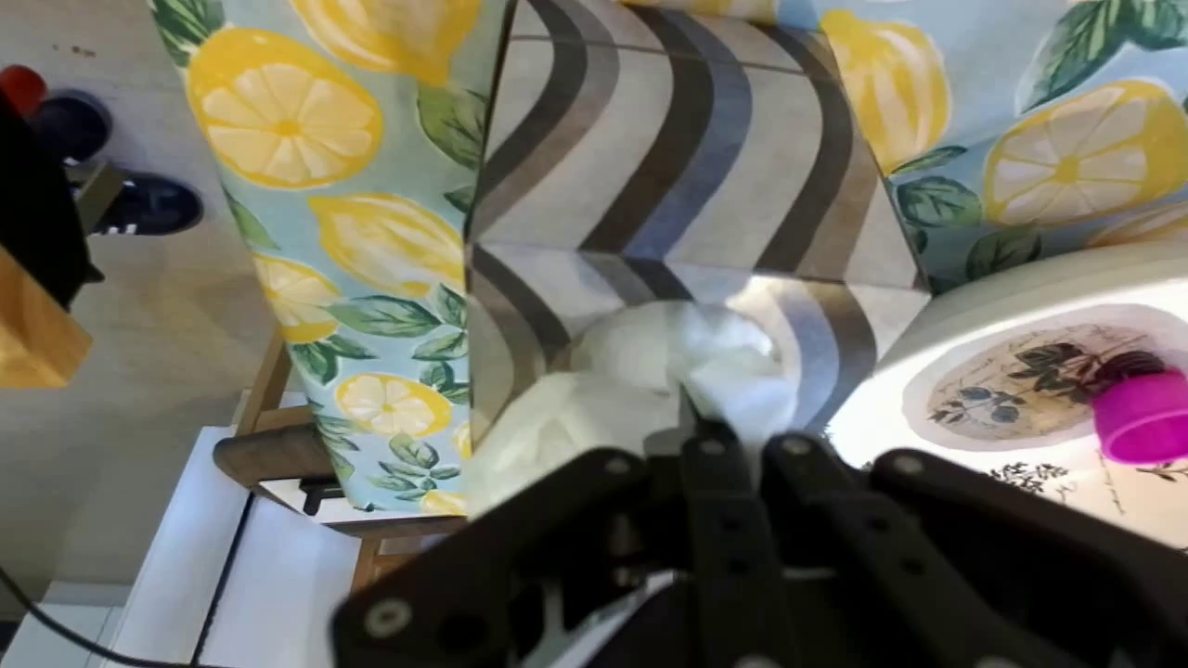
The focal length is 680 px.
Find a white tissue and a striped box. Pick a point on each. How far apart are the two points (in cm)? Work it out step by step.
White tissue: at (662, 346), depth: about 16.1 cm
Striped box: at (682, 184), depth: about 17.4 cm
Difference in the image plane: about 4.2 cm
Depth difference = 17.4 - 16.1 = 1.3 cm
Total distance = sqrt(difference in the image plane^2 + depth difference^2) = sqrt(4.2^2 + 1.3^2) = 4.4 cm
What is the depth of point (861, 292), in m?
0.162
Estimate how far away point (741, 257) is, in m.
0.161
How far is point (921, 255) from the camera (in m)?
0.338
